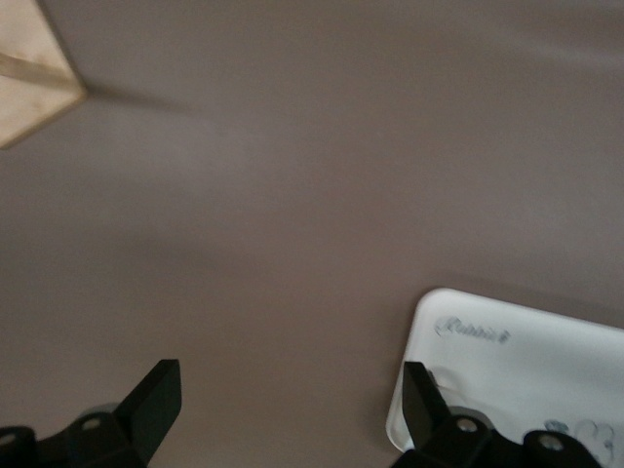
<question>how far away is the point at (x=61, y=241) from the camera in this shot
(Unit: centimeters) Return JSON.</question>
<answer>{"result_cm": 52.4}</answer>
<question>How far away does the point at (x=517, y=381) sit from the point where this was shot in centimeters? Return JSON.</question>
<answer>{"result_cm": 46.5}</answer>
<question>What's the spatial distance between the point at (x=517, y=381) and the point at (x=521, y=355) in centimeters? Return JSON.</question>
<answer>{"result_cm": 3.4}</answer>
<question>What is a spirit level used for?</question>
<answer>A spirit level is used to check whether a surface is perfectly horizontal or vertical.</answer>
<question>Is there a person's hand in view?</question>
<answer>No, there isn't.</answer>
<question>How far does the point at (x=521, y=355) lie from the point of view of this shot in centimeters? Return JSON.</question>
<answer>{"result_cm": 46.1}</answer>
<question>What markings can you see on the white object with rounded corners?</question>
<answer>It has decorative lettering that looks like "Rabbit" and some line drawings.</answer>
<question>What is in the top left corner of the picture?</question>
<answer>It is the corner of a light-coloured wooden object, perhaps a board.</answer>
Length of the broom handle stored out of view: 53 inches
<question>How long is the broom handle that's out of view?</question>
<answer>53 inches</answer>
